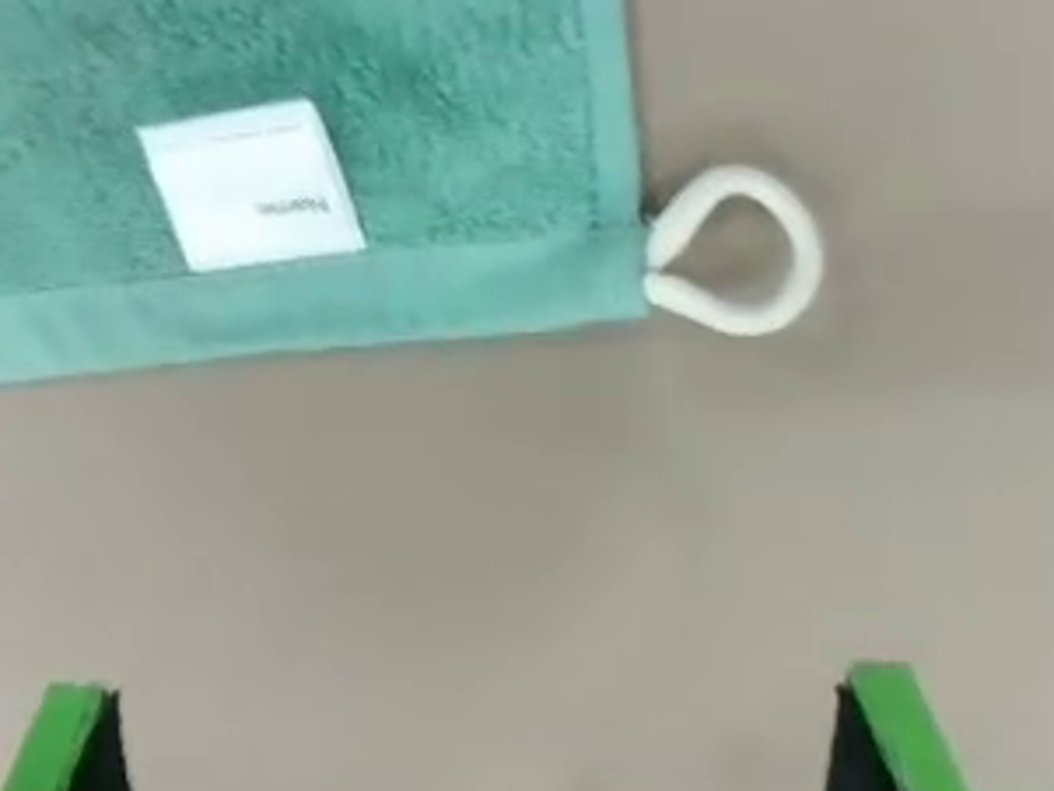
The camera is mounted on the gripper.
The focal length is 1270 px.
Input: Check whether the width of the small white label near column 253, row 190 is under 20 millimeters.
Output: No.
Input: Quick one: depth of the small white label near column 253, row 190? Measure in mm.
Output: About 221 millimeters.
